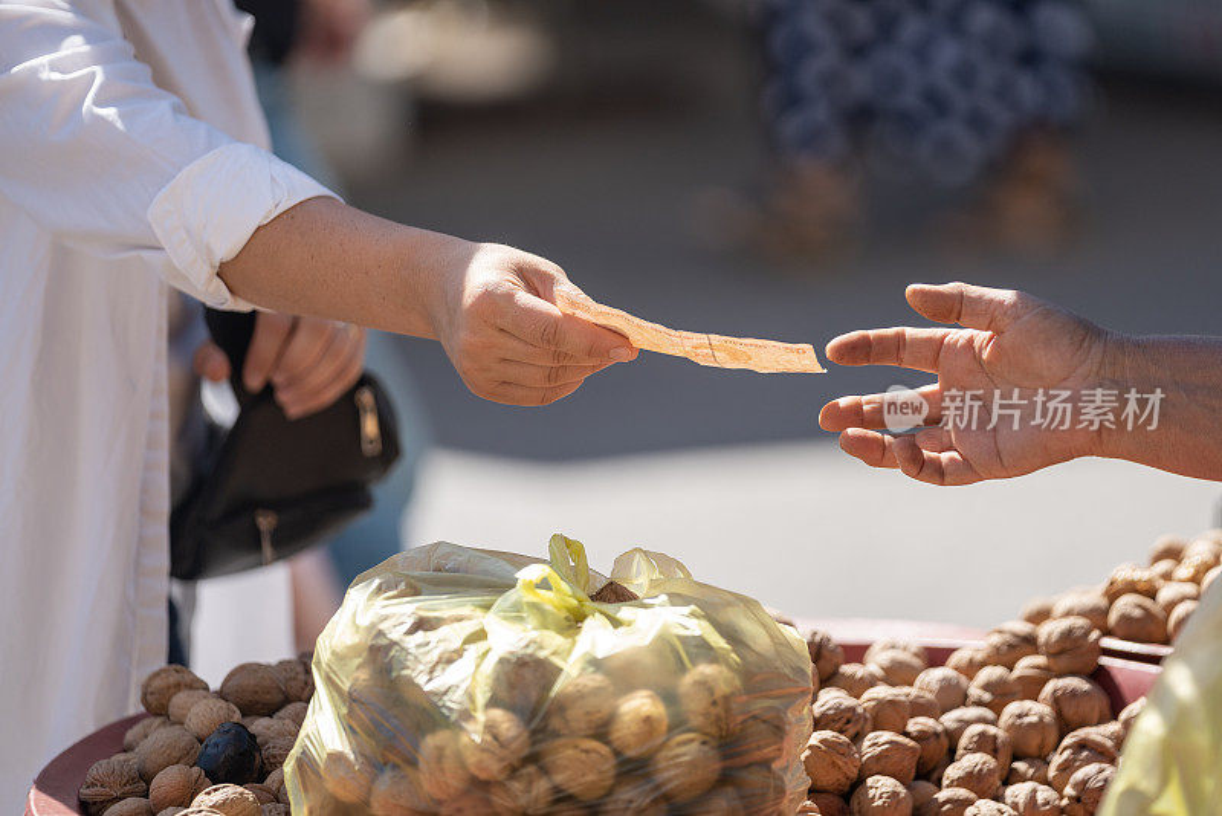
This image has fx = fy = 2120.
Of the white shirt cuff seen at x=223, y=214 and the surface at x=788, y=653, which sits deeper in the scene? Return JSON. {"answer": "white shirt cuff seen at x=223, y=214"}
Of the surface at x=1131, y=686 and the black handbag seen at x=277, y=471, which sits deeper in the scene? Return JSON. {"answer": "black handbag seen at x=277, y=471"}
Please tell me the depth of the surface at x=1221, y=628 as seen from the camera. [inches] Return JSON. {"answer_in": 39.3}
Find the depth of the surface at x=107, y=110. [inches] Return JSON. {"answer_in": 51.1}
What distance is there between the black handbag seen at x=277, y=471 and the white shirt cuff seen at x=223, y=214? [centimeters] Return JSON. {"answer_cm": 34.5}
